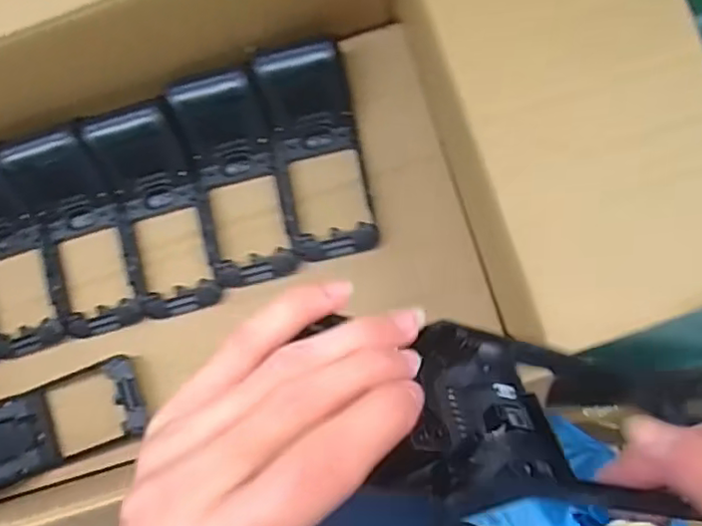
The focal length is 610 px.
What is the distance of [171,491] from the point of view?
0.565 ft

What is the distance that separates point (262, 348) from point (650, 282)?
289mm

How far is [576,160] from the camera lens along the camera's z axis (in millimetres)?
404

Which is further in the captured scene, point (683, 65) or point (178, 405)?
point (683, 65)

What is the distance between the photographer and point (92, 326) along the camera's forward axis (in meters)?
0.548

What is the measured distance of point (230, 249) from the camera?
536mm

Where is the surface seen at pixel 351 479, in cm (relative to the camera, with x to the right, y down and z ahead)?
(0.0, 5.9, 16.6)

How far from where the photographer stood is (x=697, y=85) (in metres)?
0.367

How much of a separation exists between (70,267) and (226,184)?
0.531 ft

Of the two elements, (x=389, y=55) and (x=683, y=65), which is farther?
(x=389, y=55)

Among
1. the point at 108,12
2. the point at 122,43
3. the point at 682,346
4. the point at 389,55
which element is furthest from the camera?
the point at 682,346

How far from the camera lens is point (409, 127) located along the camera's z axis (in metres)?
0.523

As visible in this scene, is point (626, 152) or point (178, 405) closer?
point (178, 405)

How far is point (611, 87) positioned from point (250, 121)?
28.9 centimetres

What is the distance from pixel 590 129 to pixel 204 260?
33.1 cm

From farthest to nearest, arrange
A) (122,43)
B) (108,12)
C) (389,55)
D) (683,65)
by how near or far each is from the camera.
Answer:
(389,55) → (122,43) → (108,12) → (683,65)

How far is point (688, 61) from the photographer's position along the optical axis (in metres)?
0.370

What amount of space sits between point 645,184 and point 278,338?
285mm

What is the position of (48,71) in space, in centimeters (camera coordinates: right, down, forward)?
(-23.6, -15.0, 48.5)

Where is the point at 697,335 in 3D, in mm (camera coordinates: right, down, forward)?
(344, 72, 600)

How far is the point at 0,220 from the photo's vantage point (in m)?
0.553

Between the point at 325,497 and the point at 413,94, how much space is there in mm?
417

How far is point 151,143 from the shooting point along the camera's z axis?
52.6 cm
